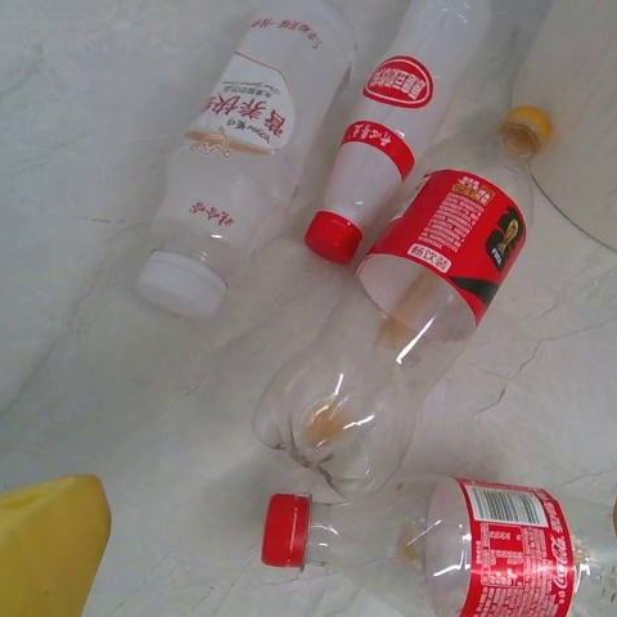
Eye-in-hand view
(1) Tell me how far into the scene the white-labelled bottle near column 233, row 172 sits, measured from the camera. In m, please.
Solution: Roughly 0.244m from the viewpoint.
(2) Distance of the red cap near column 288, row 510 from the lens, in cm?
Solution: Looks like 21.6cm.
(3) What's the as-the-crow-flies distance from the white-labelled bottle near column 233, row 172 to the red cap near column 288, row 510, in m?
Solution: My estimate is 0.158m.
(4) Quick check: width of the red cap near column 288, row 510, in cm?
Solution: Around 1.8cm, I'd say.
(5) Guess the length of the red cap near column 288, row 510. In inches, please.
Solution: Around 1.1in long.
